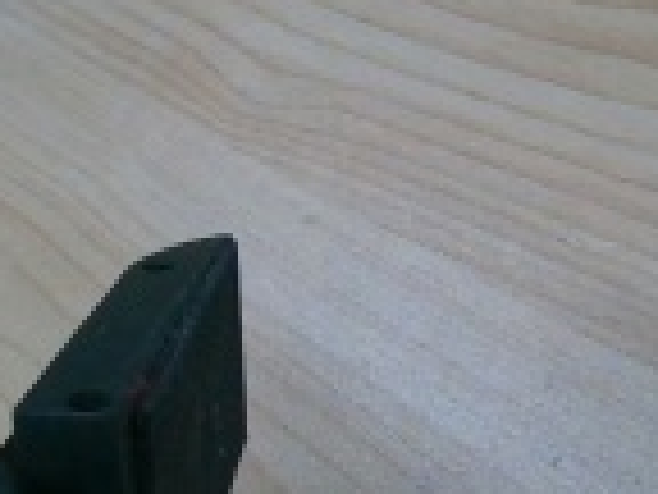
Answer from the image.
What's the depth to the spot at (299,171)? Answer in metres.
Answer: Approx. 0.166m.
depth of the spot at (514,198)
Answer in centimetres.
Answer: Approx. 15.8cm.
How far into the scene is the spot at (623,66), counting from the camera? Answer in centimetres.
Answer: Approx. 17.4cm.
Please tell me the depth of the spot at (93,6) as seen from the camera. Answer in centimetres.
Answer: Approx. 19.7cm.
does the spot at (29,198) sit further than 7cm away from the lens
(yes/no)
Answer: Yes.
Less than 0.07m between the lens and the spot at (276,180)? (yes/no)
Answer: No.
